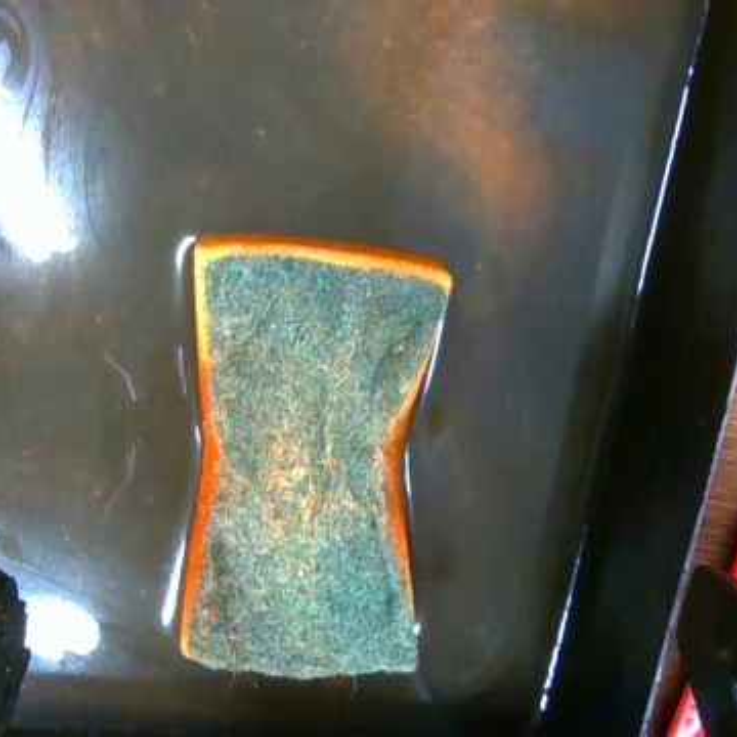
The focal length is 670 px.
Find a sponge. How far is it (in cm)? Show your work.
Position in the image: (308, 455)
Edge pixels: (285, 675), (325, 245)
Size in pixels = √((325 - 285)² + (675 - 245)²) = 432 px
Actual size ≈ 9.2 cm
Depth = focal length · actual size / size in pixels = 670 · 9.2 / 432 = 14.3 cm
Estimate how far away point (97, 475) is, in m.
0.156
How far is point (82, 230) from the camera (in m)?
0.147
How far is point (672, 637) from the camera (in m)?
0.141
